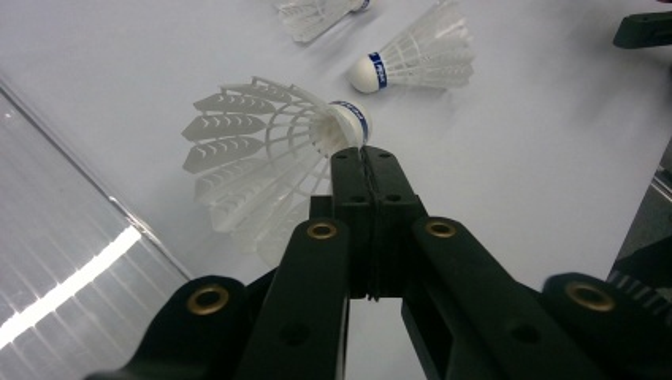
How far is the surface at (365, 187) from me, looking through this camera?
approx. 0.095m
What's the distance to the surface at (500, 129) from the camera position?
approx. 0.273m
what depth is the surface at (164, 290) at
approx. 0.190m
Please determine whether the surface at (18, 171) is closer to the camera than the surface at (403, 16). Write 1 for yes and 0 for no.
1
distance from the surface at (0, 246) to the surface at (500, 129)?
approx. 0.333m
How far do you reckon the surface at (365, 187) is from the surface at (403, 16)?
approx. 0.257m
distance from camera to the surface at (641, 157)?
approx. 0.290m
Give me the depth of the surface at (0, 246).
approx. 0.183m
